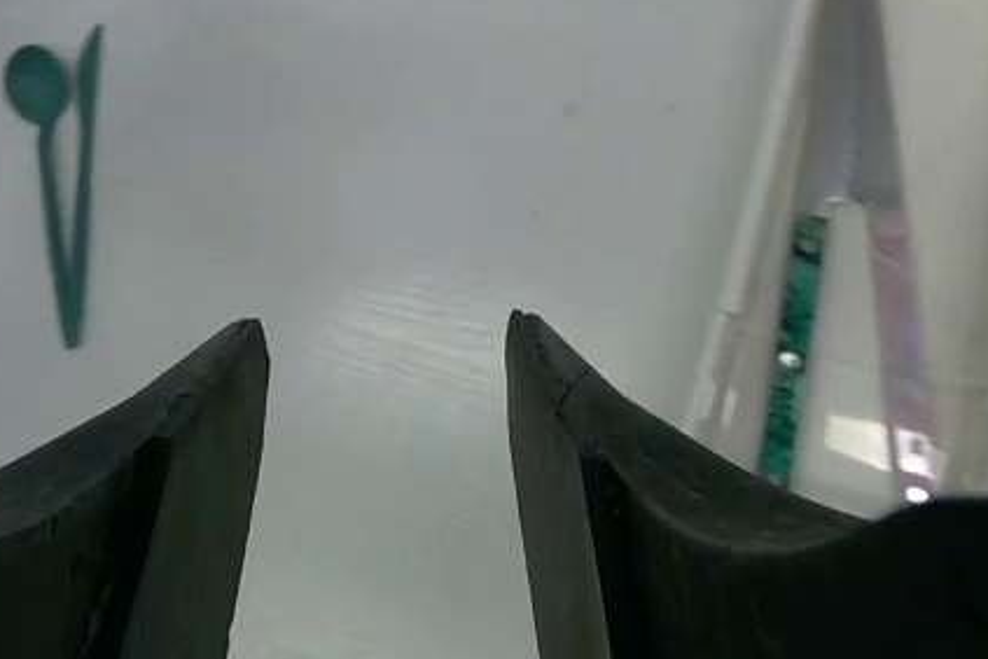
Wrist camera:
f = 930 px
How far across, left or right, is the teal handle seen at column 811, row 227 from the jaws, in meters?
0.160 meters right

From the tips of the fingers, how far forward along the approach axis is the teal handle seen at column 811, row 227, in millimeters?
about 147 millimeters

